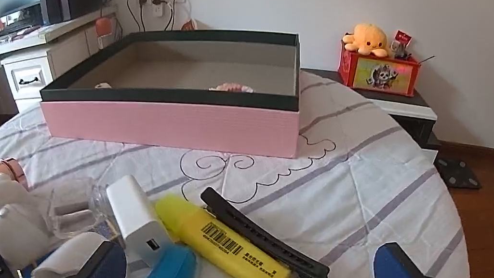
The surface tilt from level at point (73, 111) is 88 deg.
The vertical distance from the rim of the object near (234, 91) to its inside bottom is 51 mm.
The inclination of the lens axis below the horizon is 33 deg.
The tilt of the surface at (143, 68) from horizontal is 3 deg.
